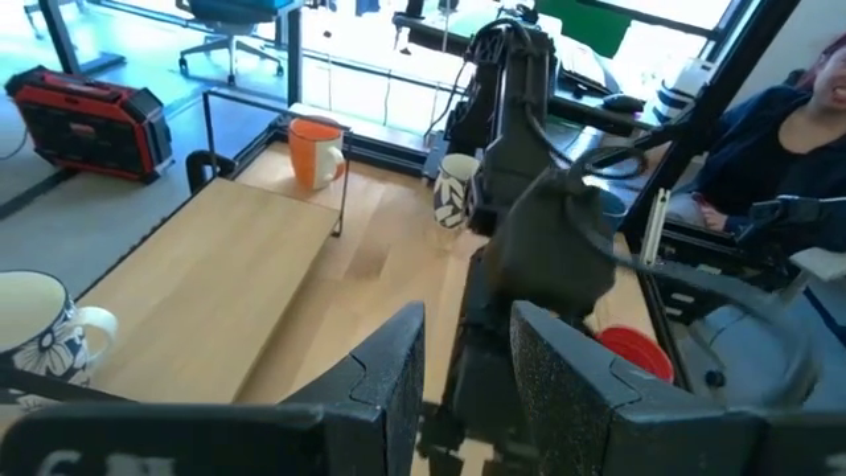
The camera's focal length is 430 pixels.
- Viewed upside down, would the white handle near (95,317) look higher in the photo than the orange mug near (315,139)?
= yes
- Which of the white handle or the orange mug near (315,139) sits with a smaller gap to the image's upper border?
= the orange mug
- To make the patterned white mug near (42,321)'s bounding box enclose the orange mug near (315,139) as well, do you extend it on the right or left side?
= right
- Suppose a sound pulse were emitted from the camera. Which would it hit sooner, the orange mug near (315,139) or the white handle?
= the white handle
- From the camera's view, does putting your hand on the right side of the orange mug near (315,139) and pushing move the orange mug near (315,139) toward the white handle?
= yes
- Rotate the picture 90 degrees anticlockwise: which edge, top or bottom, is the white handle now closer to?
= bottom
